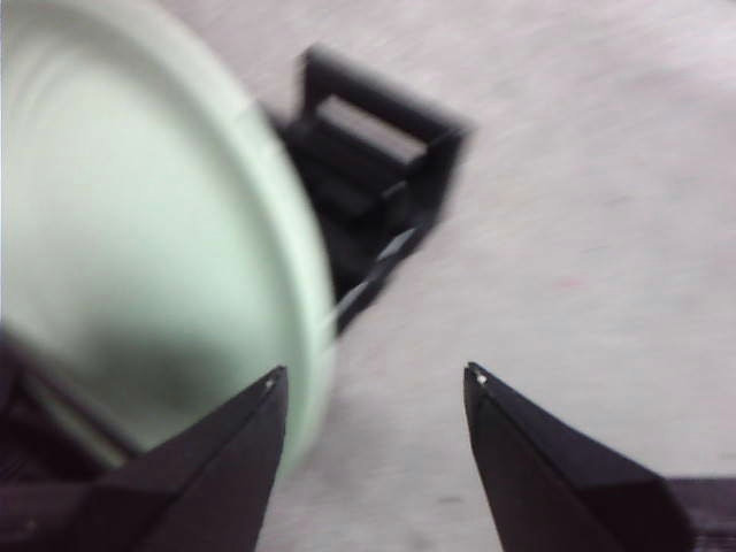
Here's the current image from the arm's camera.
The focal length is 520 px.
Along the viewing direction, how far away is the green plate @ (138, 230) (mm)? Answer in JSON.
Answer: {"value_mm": 202}
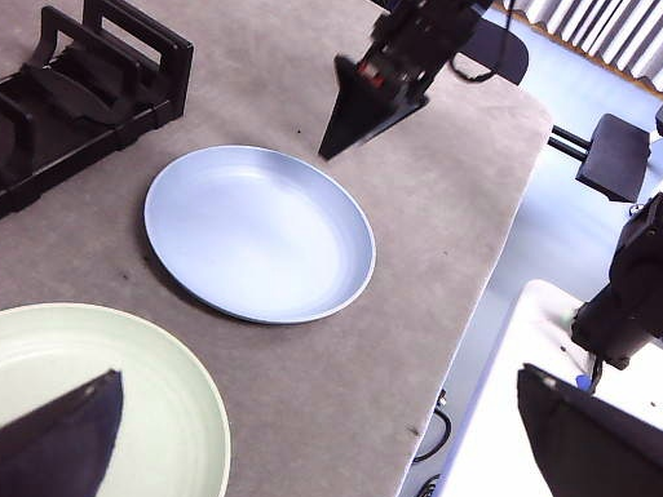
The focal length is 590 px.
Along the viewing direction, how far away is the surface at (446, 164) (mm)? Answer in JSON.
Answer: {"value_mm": 696}
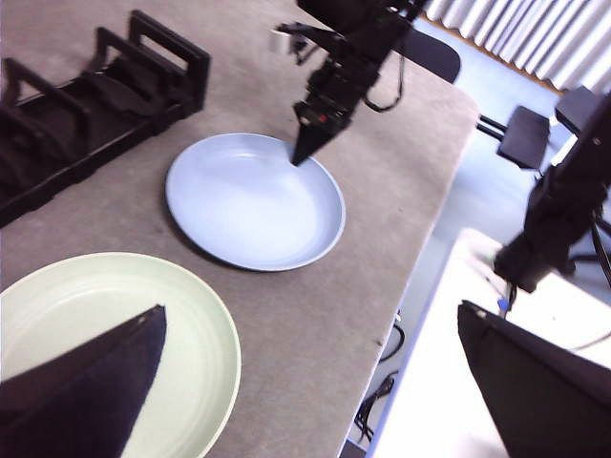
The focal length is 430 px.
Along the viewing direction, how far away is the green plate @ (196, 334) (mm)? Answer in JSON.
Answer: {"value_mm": 381}
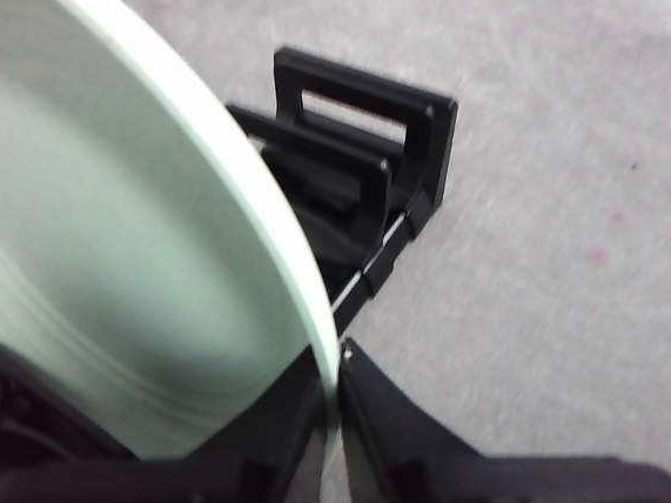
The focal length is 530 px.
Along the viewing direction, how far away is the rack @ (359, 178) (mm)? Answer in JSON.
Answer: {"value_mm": 282}
